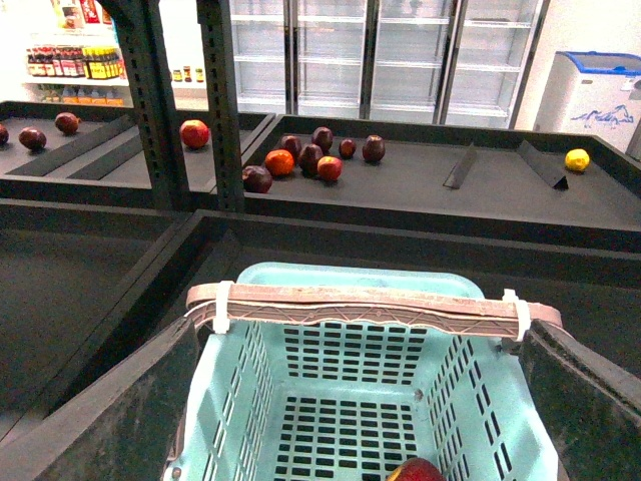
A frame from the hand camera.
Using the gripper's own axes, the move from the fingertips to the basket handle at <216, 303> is 8.0 cm to the left, 10.5 cm down and 14.4 cm forward.
